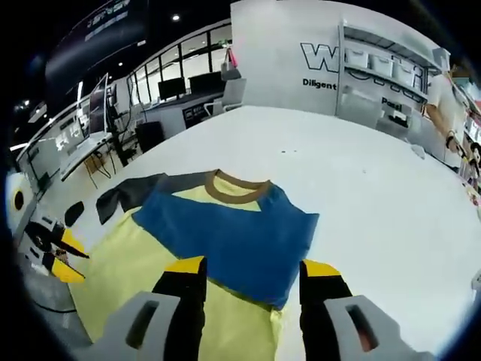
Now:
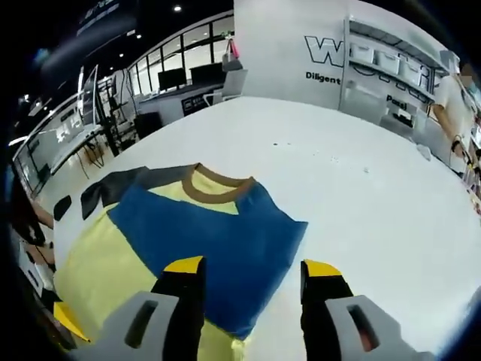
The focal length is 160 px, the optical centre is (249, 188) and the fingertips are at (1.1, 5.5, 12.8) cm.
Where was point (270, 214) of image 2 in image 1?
[288, 210]
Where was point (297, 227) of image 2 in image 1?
[311, 219]
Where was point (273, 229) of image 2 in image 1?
[291, 221]
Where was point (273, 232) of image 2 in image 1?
[292, 223]
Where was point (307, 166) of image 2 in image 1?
[313, 170]
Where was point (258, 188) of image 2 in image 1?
[276, 189]
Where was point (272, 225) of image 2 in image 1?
[290, 218]
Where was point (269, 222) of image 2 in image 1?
[287, 216]
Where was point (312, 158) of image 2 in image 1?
[316, 163]
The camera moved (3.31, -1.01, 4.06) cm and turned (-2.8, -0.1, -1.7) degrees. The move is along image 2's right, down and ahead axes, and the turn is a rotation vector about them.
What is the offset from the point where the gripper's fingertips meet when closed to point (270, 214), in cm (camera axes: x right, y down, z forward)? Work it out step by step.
Match in image 1: (288, 210)
Lens distortion: small
With the camera's turn undone = (288, 210) rotated by (2.8, 0.1, 1.7) degrees = (288, 203)
Shift in x = 288 - 270 = 18 px
Pixels from centre = 288 - 249 = 39 px
Depth = (focal length * move right - pixels from centre * move ahead) / shift = (160 * 3.31 - 39 * 4.06) / 18 = (529.6 - 158.34) / 18 = 371.26 / 18 = 20.6 cm
Right of the camera ~ 2.8 cm
Down from the camera ~ 3.5 cm
Offset = (right, down, depth) - fingertips = (2.8, 3.5, 20.6) - (1.1, 5.5, 12.8) = (1.7, -2.0, 7.8) cm
Between the fingers? no
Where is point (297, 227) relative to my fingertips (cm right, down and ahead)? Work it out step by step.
Match in image 1: (311, 219)
Lens distortion: small
With the camera's turn undone = (311, 219) rotated by (2.8, 0.1, 1.7) degrees = (310, 213)
Shift in y = 213 - 227 = -14 px
Pixels from centre = 213 - 188 = 25 px
Depth = (focal length * move down - pixels from centre * move ahead) / shift = (160 * (-1.01) - 25 * 4.06) / (-14) = (-161.6 - 101.5) / (-14) = -263.1 / (-14) = 18.8 cm
Right of the camera ~ 5.9 cm
Down from the camera ~ 4.9 cm
Offset = (right, down, depth) - fingertips = (5.9, 4.9, 18.8) - (1.1, 5.5, 12.8) = (4.8, -0.6, 6.0) cm
Between the fingers? no
